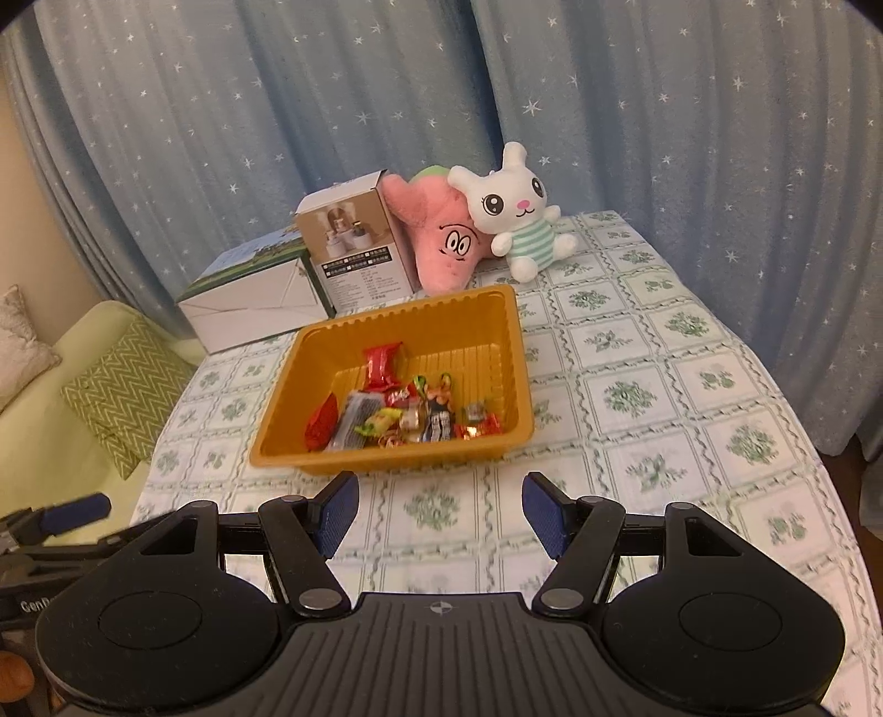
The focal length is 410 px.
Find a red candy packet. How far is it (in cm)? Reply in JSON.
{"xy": [381, 376], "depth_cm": 46.0}
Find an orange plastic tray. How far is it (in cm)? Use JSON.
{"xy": [467, 335], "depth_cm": 47.6}
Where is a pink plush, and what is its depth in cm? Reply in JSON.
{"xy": [434, 212], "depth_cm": 55.7}
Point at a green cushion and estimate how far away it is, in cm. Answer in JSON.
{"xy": [127, 394], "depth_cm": 100.1}
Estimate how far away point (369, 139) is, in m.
0.732
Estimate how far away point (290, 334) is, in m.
0.645
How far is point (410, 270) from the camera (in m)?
0.614
